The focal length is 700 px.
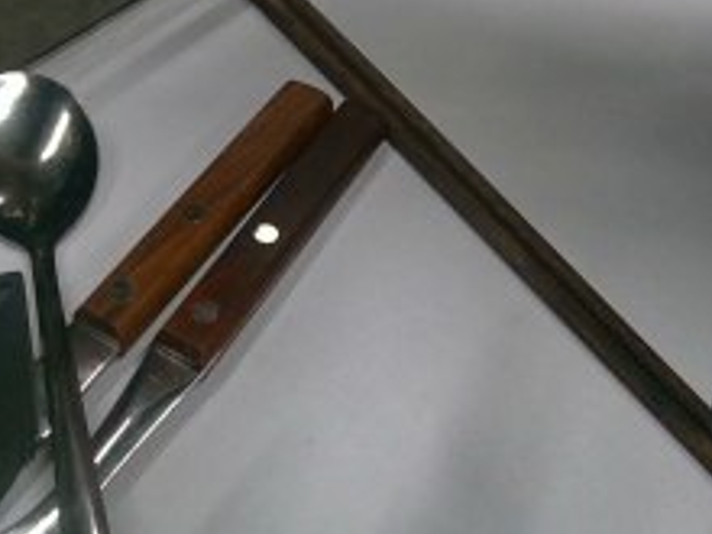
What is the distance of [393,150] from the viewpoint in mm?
209

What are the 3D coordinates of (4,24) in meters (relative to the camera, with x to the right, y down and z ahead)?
(-0.100, -0.069, 0.190)

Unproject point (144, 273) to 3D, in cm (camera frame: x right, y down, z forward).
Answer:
(-4.7, 0.1, 15.3)

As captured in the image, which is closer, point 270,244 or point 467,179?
point 270,244

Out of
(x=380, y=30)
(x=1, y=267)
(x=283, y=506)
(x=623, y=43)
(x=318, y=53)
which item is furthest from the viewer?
(x=623, y=43)

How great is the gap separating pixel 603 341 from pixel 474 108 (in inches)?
3.66

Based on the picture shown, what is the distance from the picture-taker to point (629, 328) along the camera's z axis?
0.174 metres

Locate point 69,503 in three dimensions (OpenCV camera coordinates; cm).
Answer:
(-5.1, 4.2, 12.2)

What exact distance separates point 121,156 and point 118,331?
0.065 metres

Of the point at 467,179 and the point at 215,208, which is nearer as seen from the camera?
the point at 215,208

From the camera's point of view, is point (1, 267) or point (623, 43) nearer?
point (1, 267)

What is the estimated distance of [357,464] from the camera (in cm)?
14.3

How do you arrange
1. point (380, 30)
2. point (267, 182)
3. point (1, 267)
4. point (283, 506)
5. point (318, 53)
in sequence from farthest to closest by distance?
point (380, 30) > point (318, 53) > point (267, 182) > point (1, 267) > point (283, 506)

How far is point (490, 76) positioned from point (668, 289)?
0.097m

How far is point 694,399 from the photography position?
16.3cm

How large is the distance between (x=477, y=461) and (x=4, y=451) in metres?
0.097

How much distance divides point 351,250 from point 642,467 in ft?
0.268

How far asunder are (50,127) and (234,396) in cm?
8.6

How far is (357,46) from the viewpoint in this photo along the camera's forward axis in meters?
0.243

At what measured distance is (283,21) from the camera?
0.787 feet

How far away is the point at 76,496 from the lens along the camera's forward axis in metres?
0.122

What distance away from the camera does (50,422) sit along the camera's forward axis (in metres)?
0.132

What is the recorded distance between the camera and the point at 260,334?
159 millimetres
